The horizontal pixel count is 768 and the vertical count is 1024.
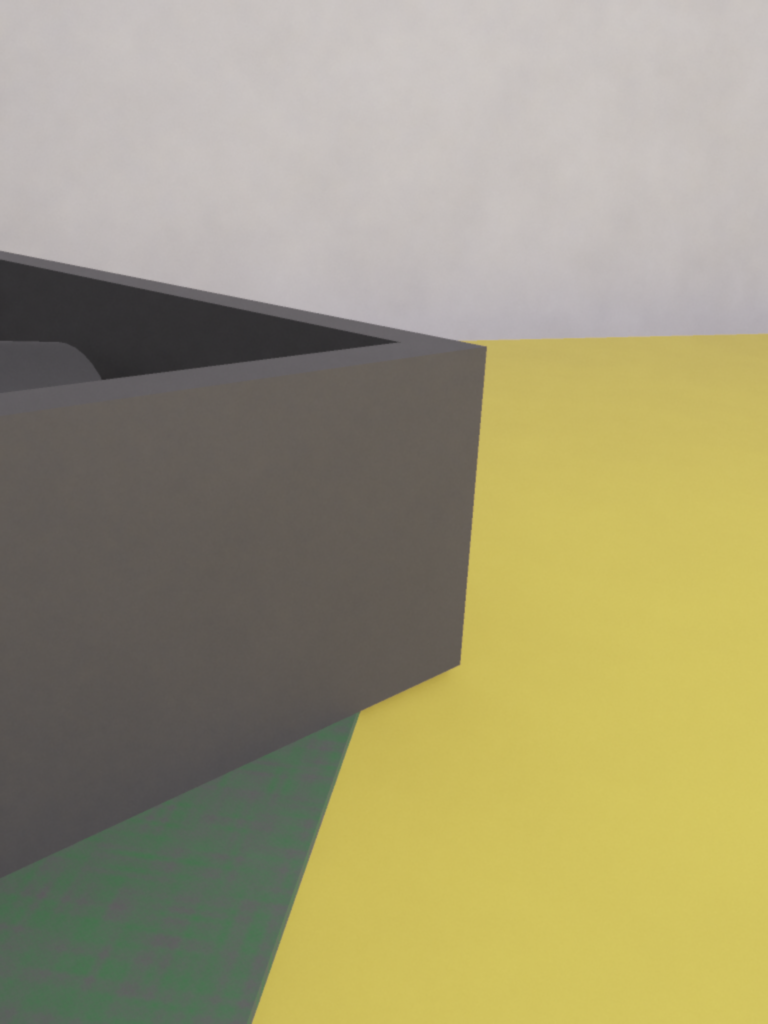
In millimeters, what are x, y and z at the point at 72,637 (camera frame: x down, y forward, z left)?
(20, 174, 49)

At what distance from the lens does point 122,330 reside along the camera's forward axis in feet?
0.990

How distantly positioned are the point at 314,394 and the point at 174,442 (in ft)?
0.103

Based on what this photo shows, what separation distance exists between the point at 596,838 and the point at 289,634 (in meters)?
0.068

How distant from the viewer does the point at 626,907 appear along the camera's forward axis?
18.1 cm

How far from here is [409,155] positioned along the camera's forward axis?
0.746m

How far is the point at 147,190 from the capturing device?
26.80 inches

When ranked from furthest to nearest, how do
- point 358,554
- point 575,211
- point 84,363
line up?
point 575,211
point 84,363
point 358,554

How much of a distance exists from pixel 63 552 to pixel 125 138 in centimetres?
56.0

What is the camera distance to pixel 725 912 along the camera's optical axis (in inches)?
7.14

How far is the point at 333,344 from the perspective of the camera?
0.810ft

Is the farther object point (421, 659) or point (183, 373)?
point (421, 659)

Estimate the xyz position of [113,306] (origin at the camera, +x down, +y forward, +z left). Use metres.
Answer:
(-0.057, 0.303, 0.074)

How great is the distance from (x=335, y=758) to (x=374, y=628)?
2.9cm

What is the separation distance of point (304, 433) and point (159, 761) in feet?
0.210

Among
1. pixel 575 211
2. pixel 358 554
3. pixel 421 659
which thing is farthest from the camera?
pixel 575 211

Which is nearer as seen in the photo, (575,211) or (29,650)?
(29,650)

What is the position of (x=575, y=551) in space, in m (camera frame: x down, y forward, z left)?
(0.012, 0.345, -0.060)

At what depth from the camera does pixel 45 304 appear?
326 millimetres

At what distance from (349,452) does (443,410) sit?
28 mm

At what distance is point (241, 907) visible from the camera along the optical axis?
0.172 m

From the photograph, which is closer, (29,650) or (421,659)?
(29,650)

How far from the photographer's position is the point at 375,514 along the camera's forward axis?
221mm
